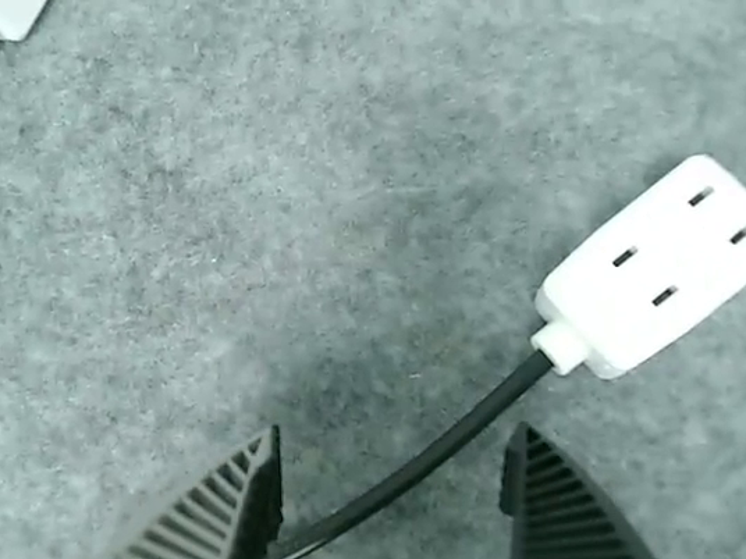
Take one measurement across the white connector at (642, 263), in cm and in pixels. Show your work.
True size ≈ 3.0 cm
Edges: (608, 221), (693, 326)
Apparent size = sqrt((693 - 608)^2 + (326 - 221)^2) = 135 px
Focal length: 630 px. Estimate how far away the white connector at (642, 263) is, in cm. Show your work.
Distance = focal length * true size / apparent size = 630 * 3.0 / 135 = 14.0 cm
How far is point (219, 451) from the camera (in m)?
0.168
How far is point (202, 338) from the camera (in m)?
0.176
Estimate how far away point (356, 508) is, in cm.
15.5
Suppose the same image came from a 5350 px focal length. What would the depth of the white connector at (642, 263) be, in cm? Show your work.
Distance = focal length * true size / apparent size = 5350 * 3.0 / 135 = 118.9 cm
